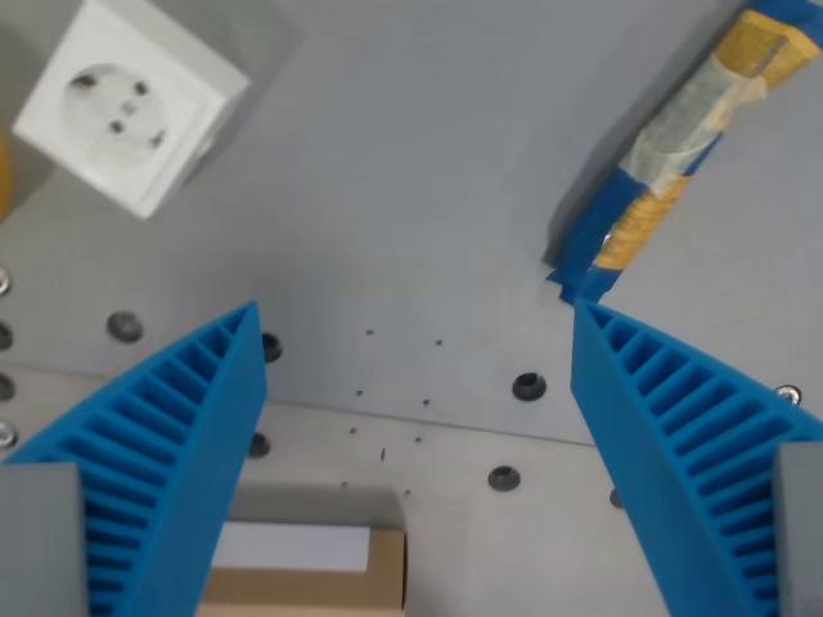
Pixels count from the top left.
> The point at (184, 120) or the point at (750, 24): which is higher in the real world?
The point at (184, 120)
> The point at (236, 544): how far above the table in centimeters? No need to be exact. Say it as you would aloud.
Two centimetres
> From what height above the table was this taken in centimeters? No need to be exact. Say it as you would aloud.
Thirty-six centimetres
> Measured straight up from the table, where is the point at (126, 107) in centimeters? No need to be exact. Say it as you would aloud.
Three centimetres
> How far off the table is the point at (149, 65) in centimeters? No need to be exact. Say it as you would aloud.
Five centimetres
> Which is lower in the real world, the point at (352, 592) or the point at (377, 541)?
The point at (377, 541)
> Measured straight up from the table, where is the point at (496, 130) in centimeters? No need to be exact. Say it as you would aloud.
Zero centimetres
